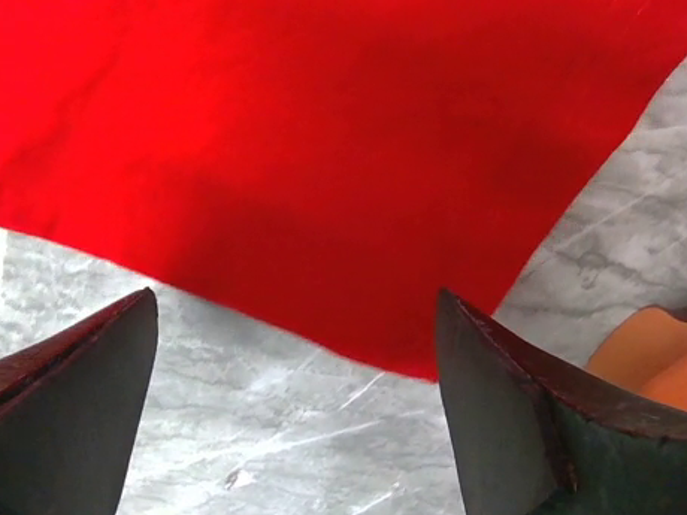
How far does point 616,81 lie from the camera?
0.144 metres

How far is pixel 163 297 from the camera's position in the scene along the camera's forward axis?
0.165 metres

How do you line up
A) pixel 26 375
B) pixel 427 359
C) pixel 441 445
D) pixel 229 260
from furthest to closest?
pixel 441 445 > pixel 427 359 > pixel 229 260 > pixel 26 375

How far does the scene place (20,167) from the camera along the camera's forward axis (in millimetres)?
138

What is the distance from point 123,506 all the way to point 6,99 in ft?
0.502

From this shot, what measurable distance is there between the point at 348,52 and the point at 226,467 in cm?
14.8

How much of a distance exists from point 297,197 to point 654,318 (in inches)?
4.51

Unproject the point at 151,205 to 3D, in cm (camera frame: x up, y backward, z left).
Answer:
(1.3, -14.8, 4.9)

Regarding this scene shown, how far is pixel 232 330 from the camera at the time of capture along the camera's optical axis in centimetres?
17.4

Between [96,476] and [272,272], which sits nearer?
[96,476]

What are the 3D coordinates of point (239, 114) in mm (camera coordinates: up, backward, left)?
(34, -136, 25)

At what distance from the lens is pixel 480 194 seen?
0.514 ft

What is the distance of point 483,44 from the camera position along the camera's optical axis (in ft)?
0.442

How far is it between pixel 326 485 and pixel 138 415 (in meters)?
0.106

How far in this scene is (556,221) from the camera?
165 millimetres

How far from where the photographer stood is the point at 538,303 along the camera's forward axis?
0.181m

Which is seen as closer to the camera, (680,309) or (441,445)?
(680,309)

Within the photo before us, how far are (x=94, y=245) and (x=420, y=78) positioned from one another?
0.309 ft

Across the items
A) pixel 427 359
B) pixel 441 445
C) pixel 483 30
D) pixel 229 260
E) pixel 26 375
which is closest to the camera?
pixel 26 375

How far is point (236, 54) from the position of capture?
0.128 m

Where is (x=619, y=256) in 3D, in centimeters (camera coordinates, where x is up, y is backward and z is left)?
(0.1, -17.4, -8.0)

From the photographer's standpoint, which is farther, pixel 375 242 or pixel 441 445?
pixel 441 445

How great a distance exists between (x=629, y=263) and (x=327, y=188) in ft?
0.307
